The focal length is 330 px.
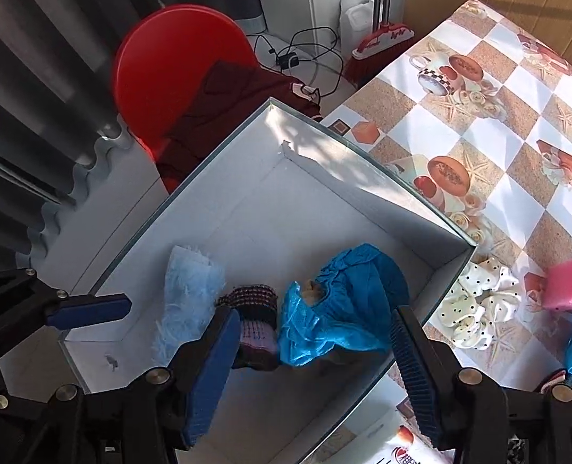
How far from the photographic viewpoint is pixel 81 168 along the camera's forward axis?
100.7 cm

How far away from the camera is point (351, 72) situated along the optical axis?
2.888ft

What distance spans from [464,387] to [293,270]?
9.76 inches

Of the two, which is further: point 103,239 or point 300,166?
point 103,239

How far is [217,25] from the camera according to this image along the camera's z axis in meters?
0.564

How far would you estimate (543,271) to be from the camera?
27.1 centimetres

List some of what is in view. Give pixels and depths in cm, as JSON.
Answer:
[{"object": "table", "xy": [513, 142], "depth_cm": 31.5}, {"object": "white box", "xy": [184, 205], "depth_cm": 26.6}]

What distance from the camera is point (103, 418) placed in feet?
0.208

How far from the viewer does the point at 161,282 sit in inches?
12.44

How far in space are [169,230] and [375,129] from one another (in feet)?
0.796

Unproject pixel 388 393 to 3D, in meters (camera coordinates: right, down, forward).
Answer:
(0.093, 0.153, 0.270)

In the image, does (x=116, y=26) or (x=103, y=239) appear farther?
(x=103, y=239)

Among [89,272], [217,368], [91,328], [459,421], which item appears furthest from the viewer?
[89,272]

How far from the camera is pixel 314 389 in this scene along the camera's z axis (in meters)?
0.278

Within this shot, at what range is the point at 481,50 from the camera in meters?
0.356

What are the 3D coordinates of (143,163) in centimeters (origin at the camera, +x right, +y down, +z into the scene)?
(-51.5, -24.1, 108.2)

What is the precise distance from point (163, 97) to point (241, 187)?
1.488 ft

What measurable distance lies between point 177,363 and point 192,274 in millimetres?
188
